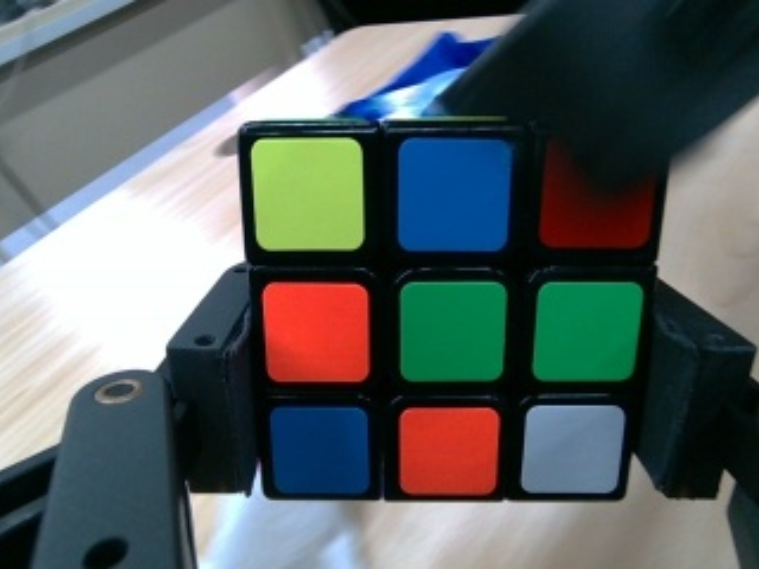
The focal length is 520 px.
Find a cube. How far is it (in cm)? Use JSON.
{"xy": [447, 311], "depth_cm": 8.1}
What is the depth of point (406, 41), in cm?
52.4
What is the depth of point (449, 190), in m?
0.078
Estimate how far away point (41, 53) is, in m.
1.297
